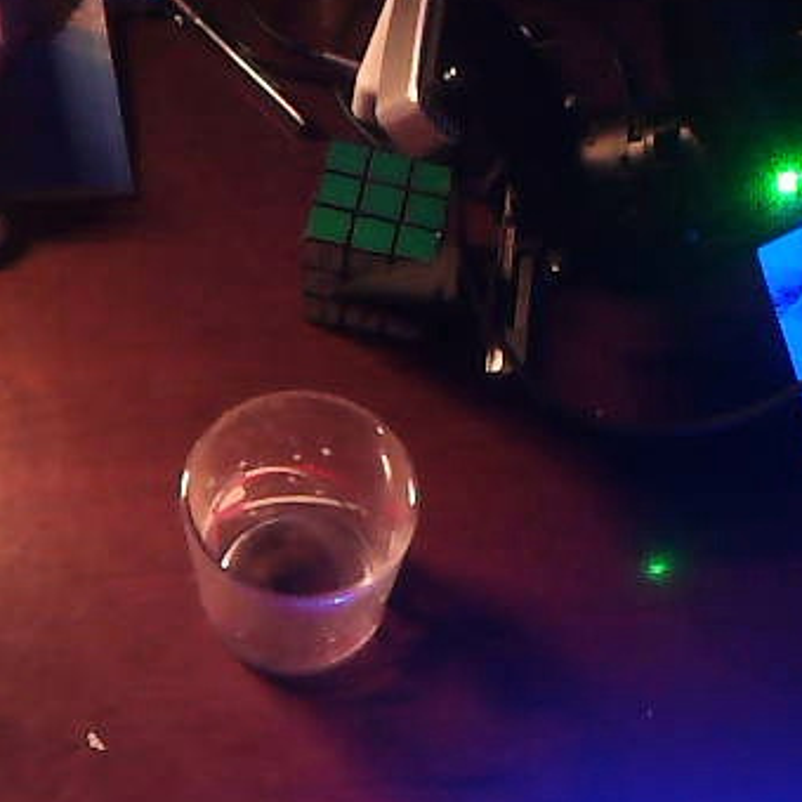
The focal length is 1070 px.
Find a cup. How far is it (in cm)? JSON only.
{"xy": [298, 487], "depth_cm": 42.9}
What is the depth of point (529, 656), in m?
0.447
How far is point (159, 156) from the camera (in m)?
0.532
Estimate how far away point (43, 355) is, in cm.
47.1
